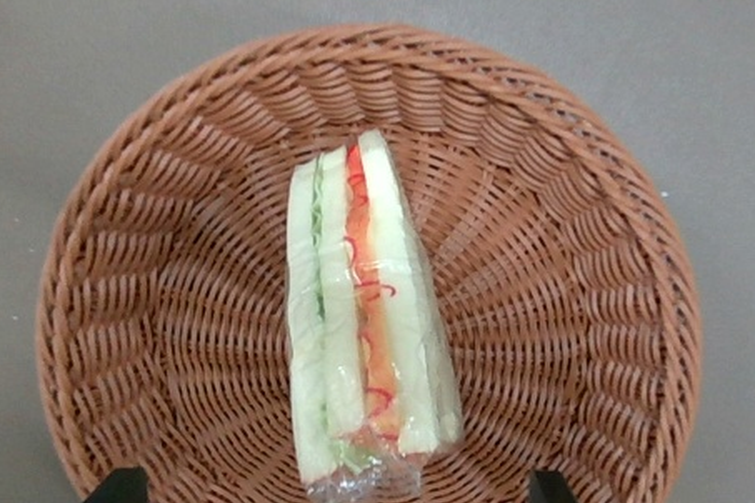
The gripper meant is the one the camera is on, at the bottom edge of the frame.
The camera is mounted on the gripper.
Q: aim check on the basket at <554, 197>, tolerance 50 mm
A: no
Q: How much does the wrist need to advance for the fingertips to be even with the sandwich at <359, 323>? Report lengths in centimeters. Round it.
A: 7 cm
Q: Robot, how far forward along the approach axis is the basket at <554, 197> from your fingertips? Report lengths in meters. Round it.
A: 0.15 m
